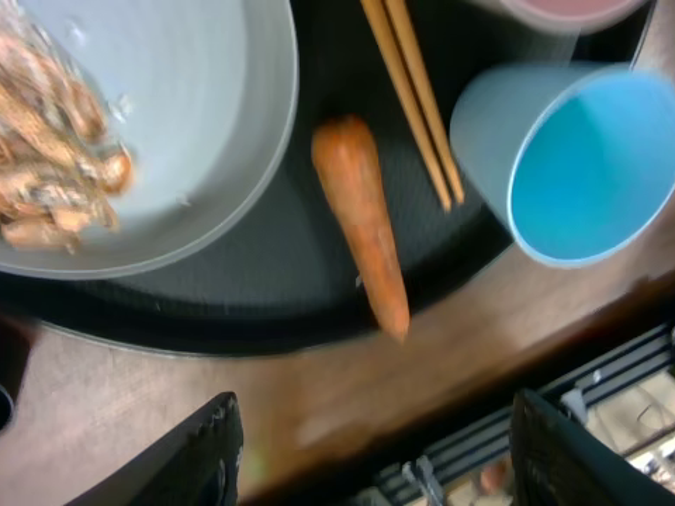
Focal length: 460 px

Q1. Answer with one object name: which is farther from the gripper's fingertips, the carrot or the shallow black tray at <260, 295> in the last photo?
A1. the shallow black tray

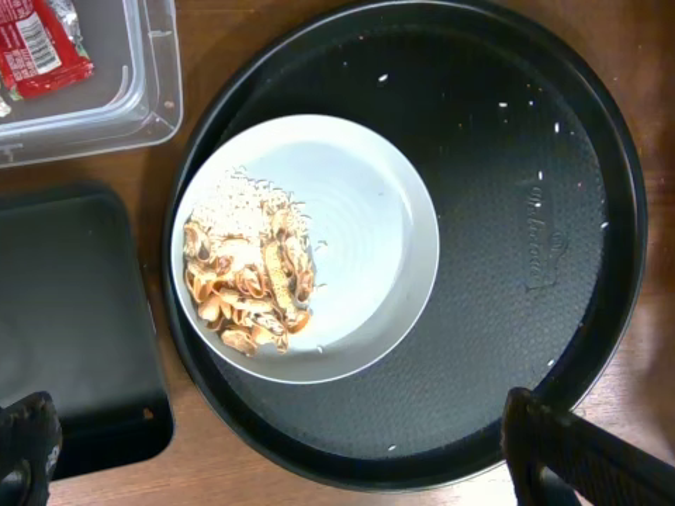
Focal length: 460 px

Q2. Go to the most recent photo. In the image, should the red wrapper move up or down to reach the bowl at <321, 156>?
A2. down

